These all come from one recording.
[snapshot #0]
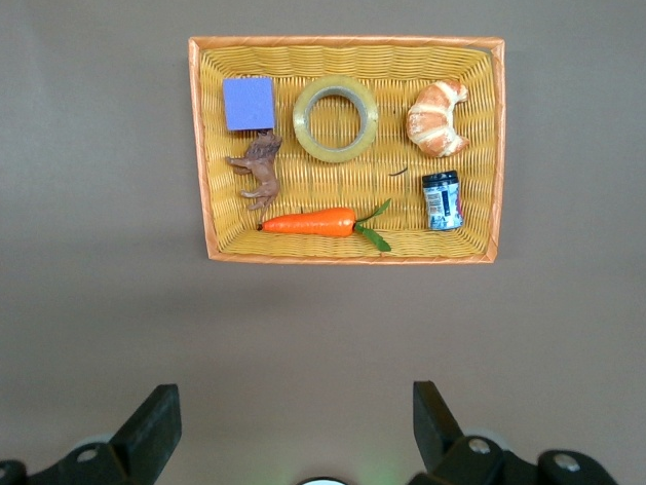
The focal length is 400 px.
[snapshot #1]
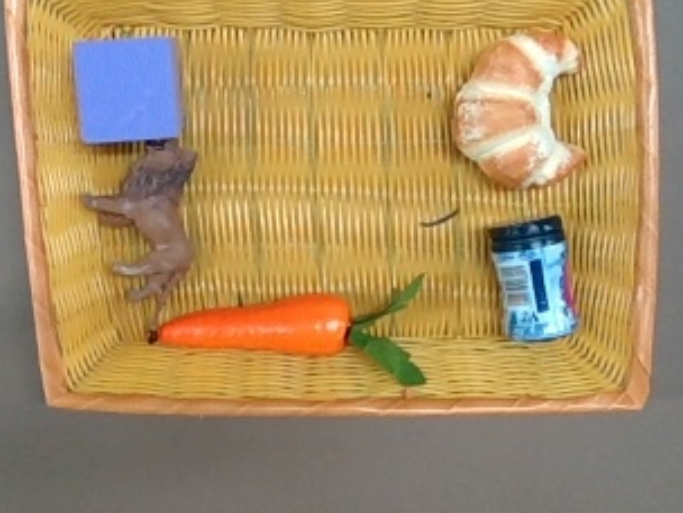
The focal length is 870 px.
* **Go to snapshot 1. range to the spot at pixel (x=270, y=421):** 611 millimetres.
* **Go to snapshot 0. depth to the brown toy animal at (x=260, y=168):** 539 millimetres.
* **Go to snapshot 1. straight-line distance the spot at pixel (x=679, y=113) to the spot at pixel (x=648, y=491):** 263 millimetres.
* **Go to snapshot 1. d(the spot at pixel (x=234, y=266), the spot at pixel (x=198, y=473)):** 152 millimetres.
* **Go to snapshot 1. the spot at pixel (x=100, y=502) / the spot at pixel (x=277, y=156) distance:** 280 millimetres.
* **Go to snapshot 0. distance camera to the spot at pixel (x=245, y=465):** 656 millimetres.
